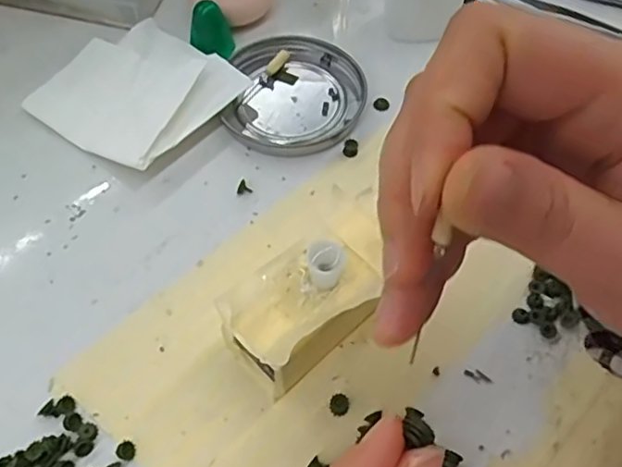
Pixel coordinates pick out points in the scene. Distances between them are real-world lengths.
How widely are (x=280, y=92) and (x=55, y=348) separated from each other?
0.17 m

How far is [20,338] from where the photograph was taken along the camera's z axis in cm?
25.6

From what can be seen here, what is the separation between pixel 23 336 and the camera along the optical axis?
25.7cm

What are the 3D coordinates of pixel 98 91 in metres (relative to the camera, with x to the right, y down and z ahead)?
(-0.113, -0.076, 0.323)

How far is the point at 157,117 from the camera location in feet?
0.97

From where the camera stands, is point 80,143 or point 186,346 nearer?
point 186,346

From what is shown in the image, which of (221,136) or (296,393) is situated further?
(221,136)

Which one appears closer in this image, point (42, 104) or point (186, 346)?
point (186, 346)

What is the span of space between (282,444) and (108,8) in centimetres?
25.9

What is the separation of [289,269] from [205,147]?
104mm

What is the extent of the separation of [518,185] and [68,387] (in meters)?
0.20

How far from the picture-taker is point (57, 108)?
318 mm

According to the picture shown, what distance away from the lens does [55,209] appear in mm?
290

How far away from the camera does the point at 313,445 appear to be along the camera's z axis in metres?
0.23

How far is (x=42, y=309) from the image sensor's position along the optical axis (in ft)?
0.86

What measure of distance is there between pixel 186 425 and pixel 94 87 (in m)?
0.19

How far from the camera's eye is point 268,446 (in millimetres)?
233

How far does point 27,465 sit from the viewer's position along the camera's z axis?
223mm

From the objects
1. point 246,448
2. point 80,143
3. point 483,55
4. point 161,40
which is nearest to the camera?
point 483,55

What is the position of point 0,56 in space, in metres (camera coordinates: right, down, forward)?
(-0.175, -0.100, 0.344)

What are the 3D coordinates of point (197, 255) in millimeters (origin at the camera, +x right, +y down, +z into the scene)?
(-52, 10, 277)

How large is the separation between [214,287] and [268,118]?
101mm

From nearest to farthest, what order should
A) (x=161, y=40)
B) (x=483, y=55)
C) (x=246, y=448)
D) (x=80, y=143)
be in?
(x=483, y=55), (x=246, y=448), (x=80, y=143), (x=161, y=40)
